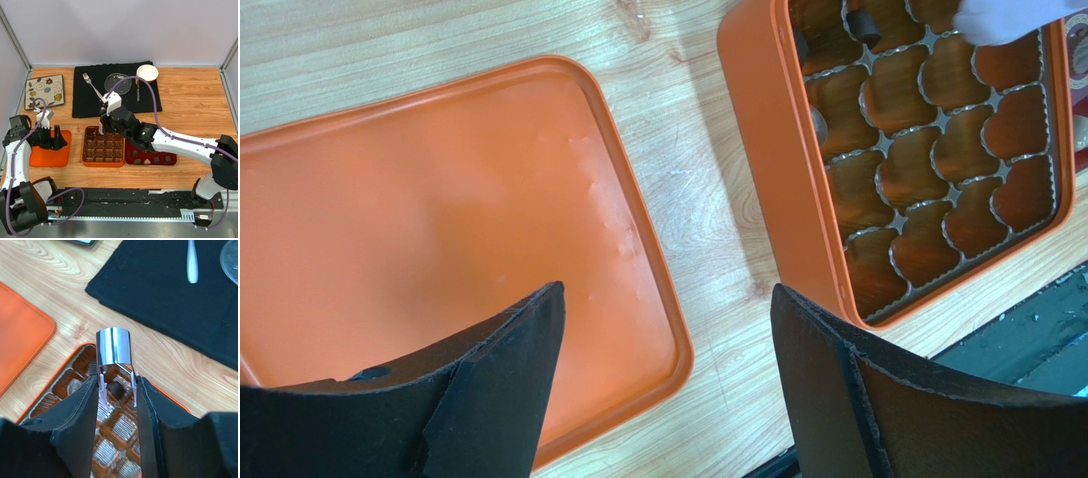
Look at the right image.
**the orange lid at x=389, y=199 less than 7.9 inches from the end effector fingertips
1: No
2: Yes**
2: Yes

